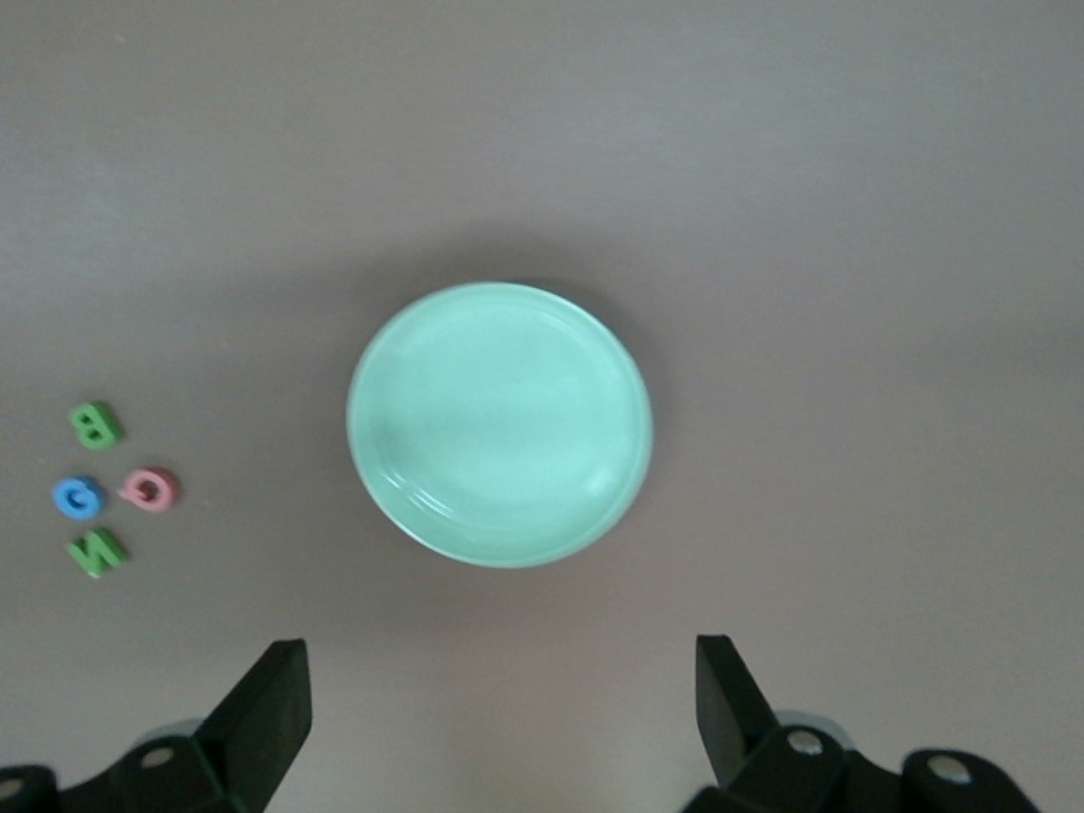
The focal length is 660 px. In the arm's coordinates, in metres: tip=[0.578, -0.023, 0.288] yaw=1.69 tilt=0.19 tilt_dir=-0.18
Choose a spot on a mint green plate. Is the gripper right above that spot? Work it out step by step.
Mint green plate: pixel (498, 410)
Going straight down, the gripper lands at: (549, 371)
Gap right in the picture ≈ -0.036 m
Gap up in the picture ≈ -0.028 m
Picture right, in the arm's axes = (cos(yaw), sin(yaw)) = (cos(1.69), sin(1.69)) = (-0.119, 0.993)
Picture up, in the arm's axes = (-sin(yaw), cos(yaw)) = (-0.993, -0.119)
Move = gap right · picture right + gap up · picture up = -0.036 · (-0.119, 0.993) + (-0.028) · (-0.993, -0.119) = (0.032, -0.032) m
Goal = tip + move = (0.578, -0.023) + (0.032, -0.032) = (0.610, -0.055) m
Length of the move = √(0.032² + (-0.032)²) = 0.045 m
Lined up (within 0.02 m)? 0.045 ≥ 0.02, so no
